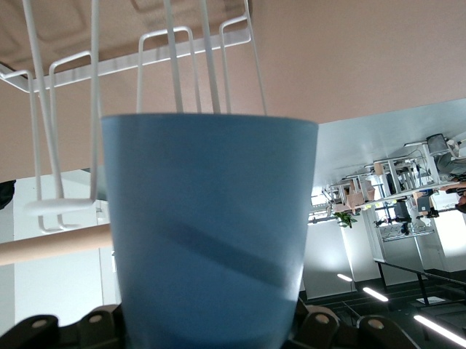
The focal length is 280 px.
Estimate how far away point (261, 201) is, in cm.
8.1
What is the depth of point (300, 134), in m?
0.083
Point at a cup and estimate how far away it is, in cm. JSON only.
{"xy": [211, 233], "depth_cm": 7.9}
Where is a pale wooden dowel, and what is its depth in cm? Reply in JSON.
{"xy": [51, 243], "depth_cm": 16.8}
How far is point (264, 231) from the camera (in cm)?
8.4
